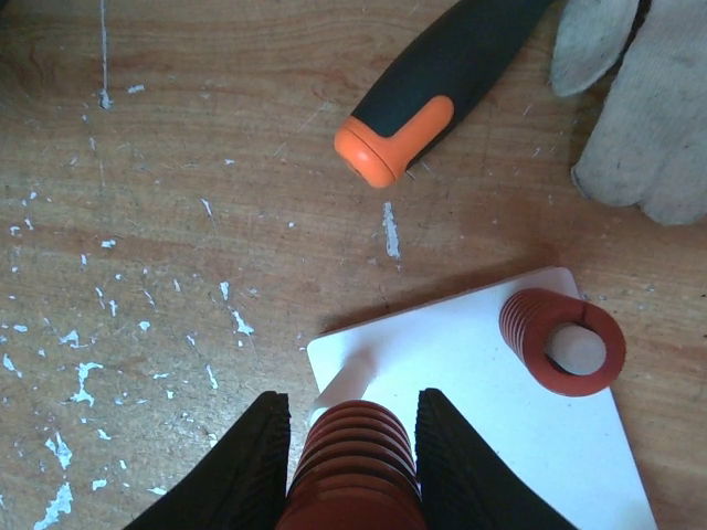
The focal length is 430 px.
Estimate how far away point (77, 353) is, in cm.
24.0
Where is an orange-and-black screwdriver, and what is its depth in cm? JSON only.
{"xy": [447, 69], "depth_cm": 16.5}
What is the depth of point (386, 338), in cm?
19.2
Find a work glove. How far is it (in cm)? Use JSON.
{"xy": [644, 157], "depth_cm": 16.8}
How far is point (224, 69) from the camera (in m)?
0.220
